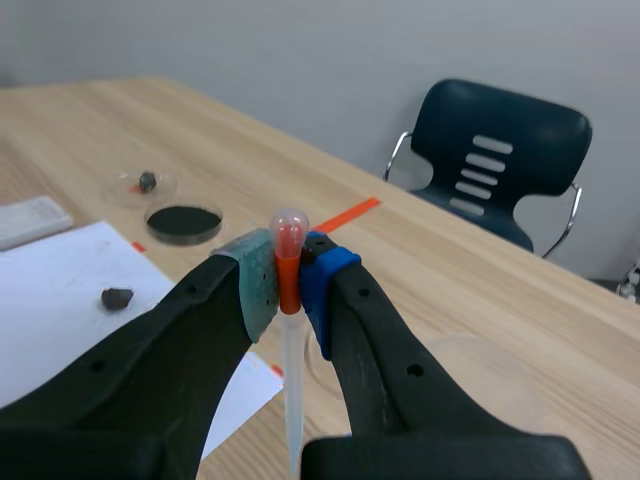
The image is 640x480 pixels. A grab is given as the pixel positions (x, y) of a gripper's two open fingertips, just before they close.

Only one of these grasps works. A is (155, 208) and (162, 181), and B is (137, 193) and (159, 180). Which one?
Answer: B

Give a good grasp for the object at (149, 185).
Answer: [[131, 187], [164, 186]]

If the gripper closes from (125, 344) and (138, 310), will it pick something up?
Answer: No

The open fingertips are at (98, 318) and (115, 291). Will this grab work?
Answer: Yes

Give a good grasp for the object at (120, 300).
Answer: [[90, 305], [144, 300]]

